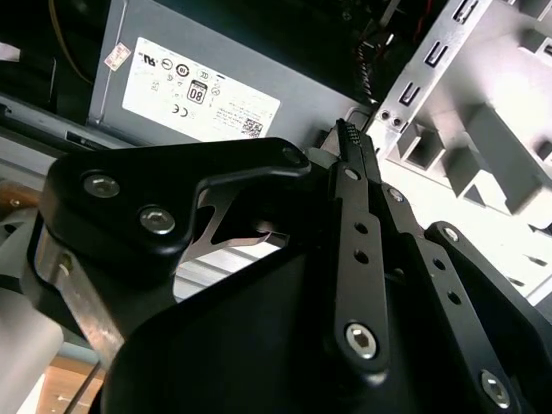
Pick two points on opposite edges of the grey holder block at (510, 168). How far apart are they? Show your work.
True size ≈ 3.0 cm
Edge pixels: (497, 181), (529, 153)
Size in pixels = √((529 − 497)² + (181 − 153)²) = 43 px
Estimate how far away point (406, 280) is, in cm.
9.6
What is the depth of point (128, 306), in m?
0.068
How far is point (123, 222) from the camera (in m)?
0.072
